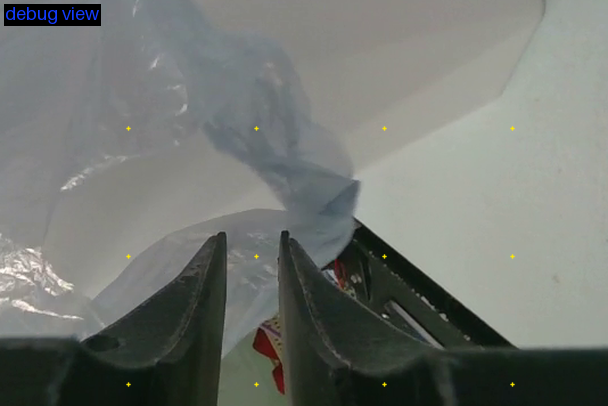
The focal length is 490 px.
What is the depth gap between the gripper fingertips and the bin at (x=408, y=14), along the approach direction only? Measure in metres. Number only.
0.104
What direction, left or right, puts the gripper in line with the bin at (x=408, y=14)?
right
